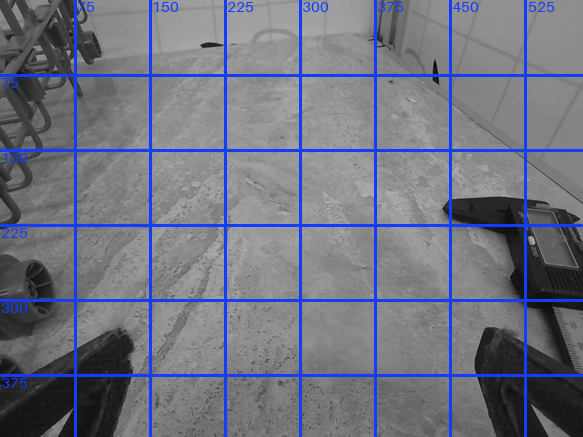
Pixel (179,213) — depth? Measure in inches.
Roughly 8.5 inches
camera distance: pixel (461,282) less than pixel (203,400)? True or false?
False
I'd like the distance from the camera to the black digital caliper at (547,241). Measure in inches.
Roughly 6.8 inches
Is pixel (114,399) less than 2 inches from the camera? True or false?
False
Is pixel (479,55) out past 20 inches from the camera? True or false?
False
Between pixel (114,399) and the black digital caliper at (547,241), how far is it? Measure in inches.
Roughly 7.6 inches
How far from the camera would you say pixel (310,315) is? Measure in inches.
Roughly 6.4 inches
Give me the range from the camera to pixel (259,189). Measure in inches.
Roughly 9.0 inches
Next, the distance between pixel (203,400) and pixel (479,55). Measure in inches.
Roughly 16.1 inches
